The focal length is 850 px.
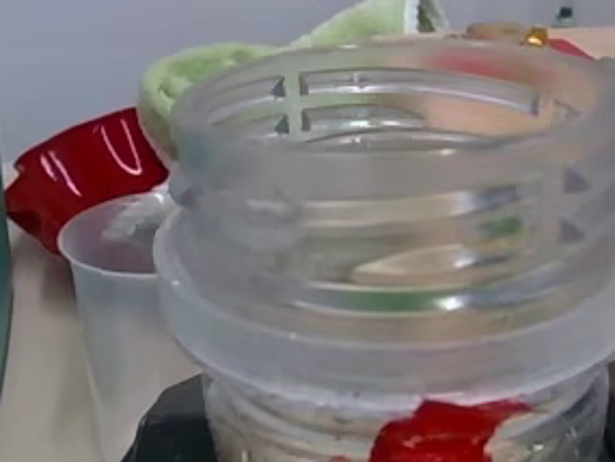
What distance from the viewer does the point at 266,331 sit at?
6.2cm

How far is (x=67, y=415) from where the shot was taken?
1.101 feet

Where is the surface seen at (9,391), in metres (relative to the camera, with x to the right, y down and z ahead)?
(-0.124, 0.067, 0.349)

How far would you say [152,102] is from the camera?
1.700 feet

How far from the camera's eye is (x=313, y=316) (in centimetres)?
6.0

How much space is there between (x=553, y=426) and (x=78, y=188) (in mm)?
462

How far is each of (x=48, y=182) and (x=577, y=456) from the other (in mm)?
455

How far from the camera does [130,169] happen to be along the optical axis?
0.516 m

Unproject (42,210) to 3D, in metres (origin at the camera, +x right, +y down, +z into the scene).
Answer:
(-0.144, -0.011, 0.460)

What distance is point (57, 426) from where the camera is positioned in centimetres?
32.9

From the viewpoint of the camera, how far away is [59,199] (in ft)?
1.579

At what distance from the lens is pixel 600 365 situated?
64 mm

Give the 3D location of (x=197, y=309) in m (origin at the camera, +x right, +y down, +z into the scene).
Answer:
(-0.009, 0.006, 0.065)

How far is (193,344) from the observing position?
66 millimetres

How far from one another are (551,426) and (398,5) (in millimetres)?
448

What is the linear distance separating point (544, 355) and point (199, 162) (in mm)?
29
